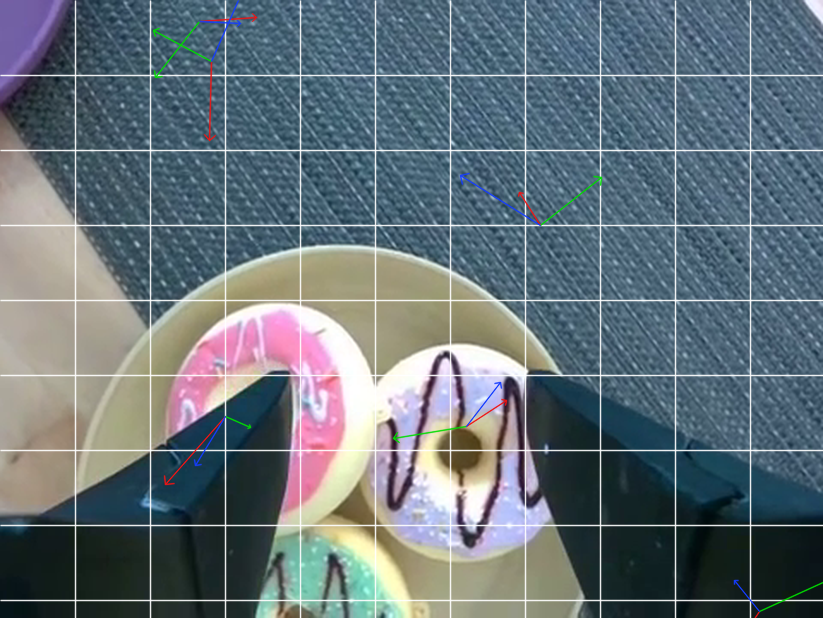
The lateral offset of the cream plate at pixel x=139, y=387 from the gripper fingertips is 10.0 cm to the left.
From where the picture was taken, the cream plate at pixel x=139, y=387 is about 21.7 cm away.
